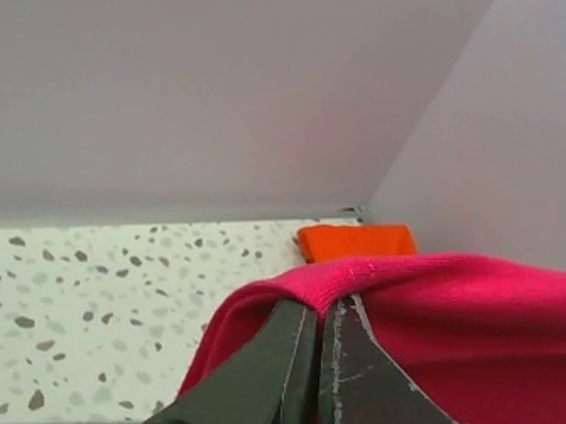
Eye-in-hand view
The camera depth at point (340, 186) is 1.20 meters.
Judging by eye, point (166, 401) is 0.78 meters from the camera.
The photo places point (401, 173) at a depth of 1.21 meters.
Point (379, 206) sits 1.26 meters from the camera.
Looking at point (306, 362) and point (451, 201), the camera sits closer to point (306, 362).
